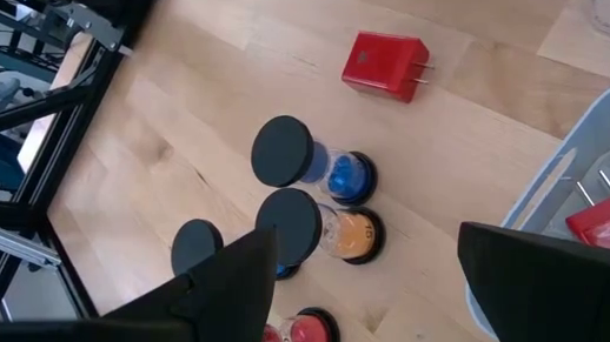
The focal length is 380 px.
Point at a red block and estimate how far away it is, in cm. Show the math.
Pixel: (388, 60)
Opposite edges: (350, 55), (421, 72)
Span in the image = √((421 - 350)² + (72 - 55)²) = 73 px
Actual span ≈ 6.0 cm
Depth = focal length × actual span / span in the image = 380 × 6.0 / 73 = 31.2 cm
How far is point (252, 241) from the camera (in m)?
0.091
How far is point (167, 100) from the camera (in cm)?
48.7
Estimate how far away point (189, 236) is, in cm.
26.9
